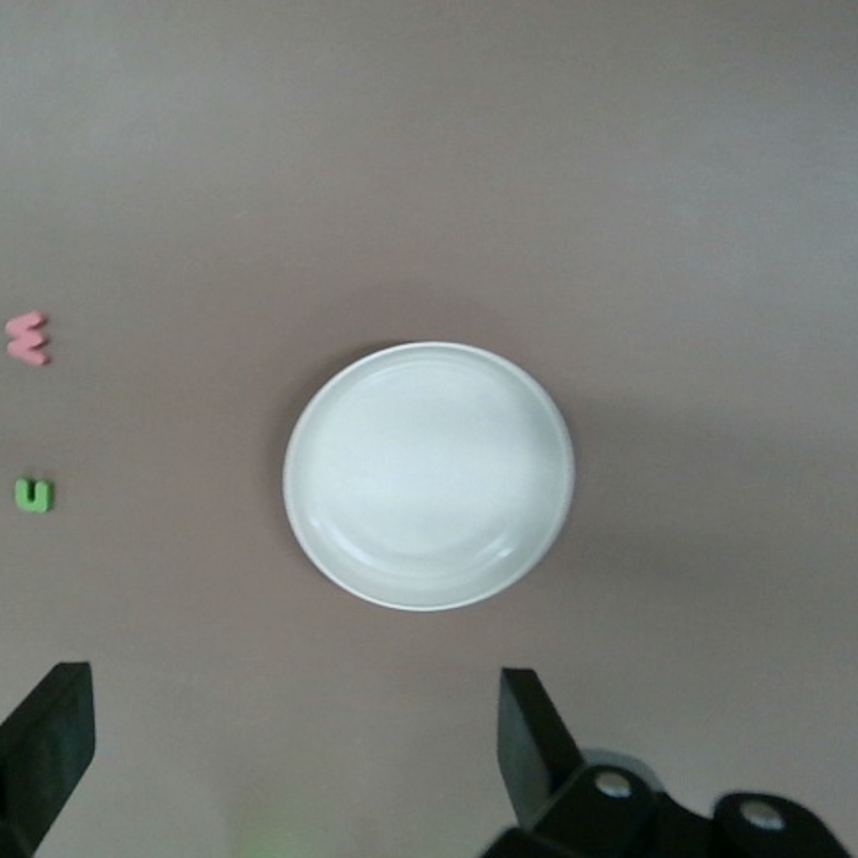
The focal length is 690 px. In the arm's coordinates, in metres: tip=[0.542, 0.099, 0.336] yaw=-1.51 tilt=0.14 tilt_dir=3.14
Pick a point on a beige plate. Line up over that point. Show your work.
Beige plate: pixel (426, 472)
Going straight down, the gripper lands at: (330, 402)
Gap right in the image ≈ 0.068 m
Gap up in the image ≈ -0.054 m
Image right, in the arm's axes = (cos(yaw), sin(yaw)) = (cos(-1.51), sin(-1.51)) = (0.061, -0.998)
Image up, in the arm's axes = (-sin(yaw), cos(yaw)) = (0.998, 0.061)
Move = gap right * image right + gap up * image up = 0.068 * (0.061, -0.998) + (-0.054) * (0.998, 0.061) = (-0.050, -0.071) m
Target = tip + move = (0.542, 0.099) + (-0.050, -0.071) = (0.492, 0.028) m
Length of the move = sqrt((-0.050)^2 + (-0.071)^2) = 0.087 m
Lined up before moving (within 0.02 m)? 0.087 >= 0.02, so no
